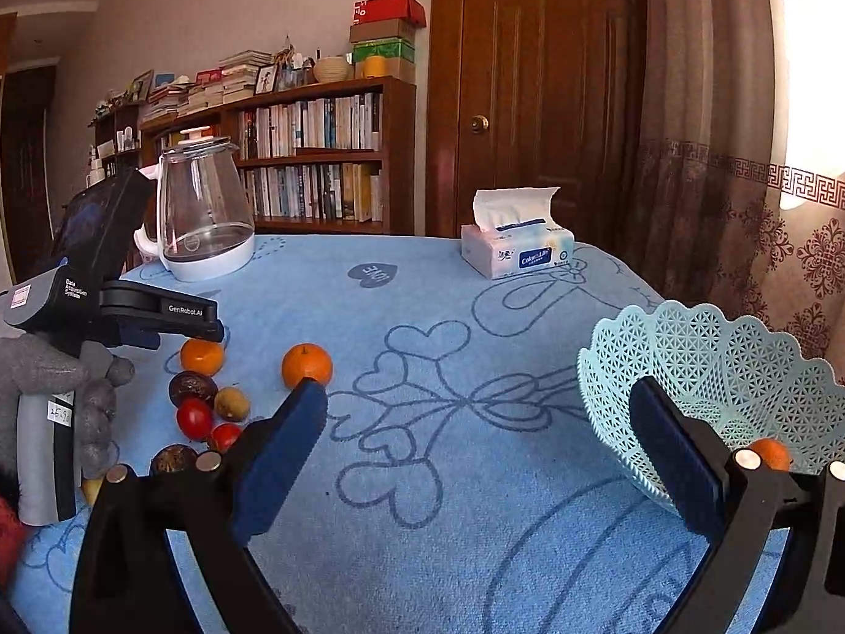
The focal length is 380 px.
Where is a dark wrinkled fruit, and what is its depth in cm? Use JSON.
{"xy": [187, 384], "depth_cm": 19.9}
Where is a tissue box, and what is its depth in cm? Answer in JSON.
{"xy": [501, 254], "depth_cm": 45.1}
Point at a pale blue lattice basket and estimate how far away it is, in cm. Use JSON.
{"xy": [739, 376], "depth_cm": 25.1}
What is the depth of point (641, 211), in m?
1.051
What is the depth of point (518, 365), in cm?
30.1
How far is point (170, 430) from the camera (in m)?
0.190
